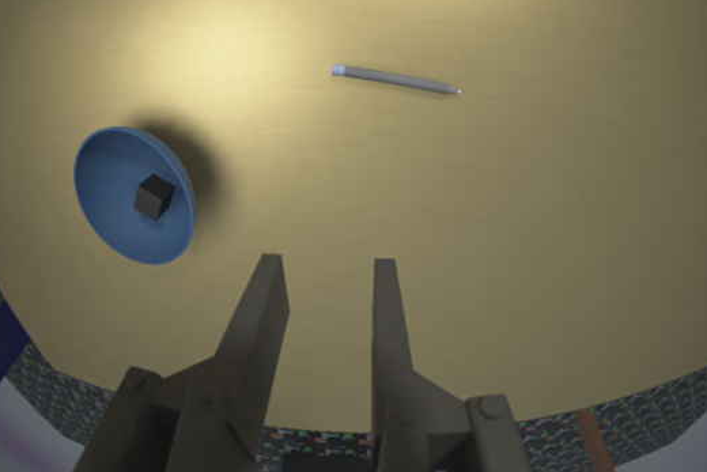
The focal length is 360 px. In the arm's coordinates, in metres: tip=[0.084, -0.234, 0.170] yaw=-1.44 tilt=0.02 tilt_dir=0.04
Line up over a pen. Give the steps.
Pen: at (393, 79)
Going straight down, the gripper lands at: (357, 108)
Error right in the image ≈ 0.028 m
Error up in the image ≈ 0.027 m
Image right, in the arm's axes = (cos(yaw), sin(yaw)) = (cos(-1.44), sin(-1.44)) = (0.130, -0.991)
Image up, in the arm's axes = (-sin(yaw), cos(yaw)) = (0.991, 0.130)
Move = error right · image right + error up · image up = 0.028 · (0.130, -0.991) + 0.027 · (0.991, 0.130) = (0.030, -0.024) m
Goal = tip + move = (0.084, -0.234) + (0.030, -0.024) = (0.114, -0.258) m
Length of the move = √(0.030² + (-0.024)²) = 0.038 m
Lined up to begin with (within 0.02 m)? 0.038 ≥ 0.02, so no
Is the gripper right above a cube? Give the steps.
Cube: at (154, 196)
Going straight down, the gripper lands at: (357, 108)
Error right in the image ≈ -0.188 m
Error up in the image ≈ -0.070 m
Image right, in the arm's axes = (cos(yaw), sin(yaw)) = (cos(-1.44), sin(-1.44)) = (0.130, -0.991)
Image up, in the arm's axes = (-sin(yaw), cos(yaw)) = (0.991, 0.130)
Move = error right · image right + error up · image up = -0.188 · (0.130, -0.991) + (-0.070) · (0.991, 0.130) = (-0.094, 0.177) m
Goal = tip + move = (0.084, -0.234) + (-0.094, 0.177) = (-0.010, -0.057) m
Length of the move = √((-0.094)² + 0.177²) = 0.200 m
Lined up (within 0.02 m)? 0.200 ≥ 0.02, so no
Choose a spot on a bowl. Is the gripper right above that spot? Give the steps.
Bowl: at (114, 189)
Going straight down, the gripper lands at: (357, 108)
Error right in the image ≈ -0.257 m
Error up in the image ≈ -0.075 m
Image right, in the arm's axes = (cos(yaw), sin(yaw)) = (cos(-1.44), sin(-1.44)) = (0.130, -0.991)
Image up, in the arm's axes = (-sin(yaw), cos(yaw)) = (0.991, 0.130)
Move = error right · image right + error up · image up = -0.257 · (0.130, -0.991) + (-0.075) · (0.991, 0.130) = (-0.108, 0.245) m
Goal = tip + move = (0.084, -0.234) + (-0.108, 0.245) = (-0.024, 0.011) m
Length of the move = √((-0.108)² + 0.245²) = 0.268 m
Lined up (within 0.02 m)? 0.268 ≥ 0.02, so no
